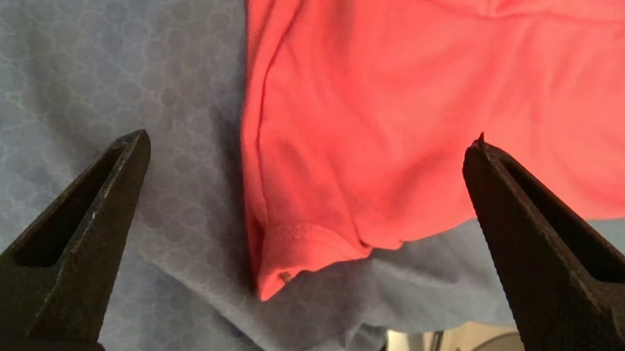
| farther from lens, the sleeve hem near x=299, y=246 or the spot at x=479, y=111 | spot at x=479, y=111 |
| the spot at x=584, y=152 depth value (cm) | 21.3 |
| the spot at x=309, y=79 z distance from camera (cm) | 14.5 |
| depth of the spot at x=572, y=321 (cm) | 8.1 |
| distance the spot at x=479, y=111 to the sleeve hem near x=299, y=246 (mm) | 95 |
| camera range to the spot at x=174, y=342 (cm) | 16.0 |
